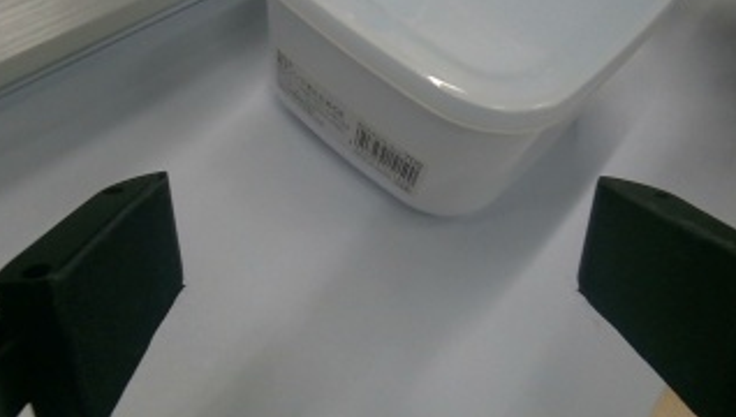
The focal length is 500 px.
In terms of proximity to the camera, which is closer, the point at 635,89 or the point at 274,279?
the point at 274,279

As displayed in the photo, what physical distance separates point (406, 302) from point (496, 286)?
0.033 m

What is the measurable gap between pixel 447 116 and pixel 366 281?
63 mm

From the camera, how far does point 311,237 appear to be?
0.174 m

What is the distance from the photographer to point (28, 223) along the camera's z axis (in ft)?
0.524

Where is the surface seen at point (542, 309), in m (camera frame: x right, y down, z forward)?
(0.059, 0.034, 0.173)

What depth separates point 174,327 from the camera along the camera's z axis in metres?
0.150

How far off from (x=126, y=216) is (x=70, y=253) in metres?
0.014

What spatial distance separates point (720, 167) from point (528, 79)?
14.5 cm

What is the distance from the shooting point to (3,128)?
0.583 ft

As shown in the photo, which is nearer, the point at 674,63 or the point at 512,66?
the point at 512,66

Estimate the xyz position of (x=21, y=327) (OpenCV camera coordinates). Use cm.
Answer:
(-4.7, 1.6, 6.5)

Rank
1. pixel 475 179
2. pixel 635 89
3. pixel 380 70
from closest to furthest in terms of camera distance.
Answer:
pixel 380 70 → pixel 475 179 → pixel 635 89

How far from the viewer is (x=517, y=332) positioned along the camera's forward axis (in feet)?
0.549

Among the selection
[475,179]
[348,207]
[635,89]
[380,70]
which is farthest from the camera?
[635,89]

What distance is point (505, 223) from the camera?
190mm

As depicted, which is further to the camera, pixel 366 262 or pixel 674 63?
pixel 674 63

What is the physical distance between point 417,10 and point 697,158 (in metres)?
0.157

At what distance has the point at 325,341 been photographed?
155 mm

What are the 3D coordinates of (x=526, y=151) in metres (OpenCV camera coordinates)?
(0.050, -0.018, 0.162)

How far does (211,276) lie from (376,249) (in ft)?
0.184

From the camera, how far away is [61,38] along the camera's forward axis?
0.187 metres

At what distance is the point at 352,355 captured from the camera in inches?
6.07
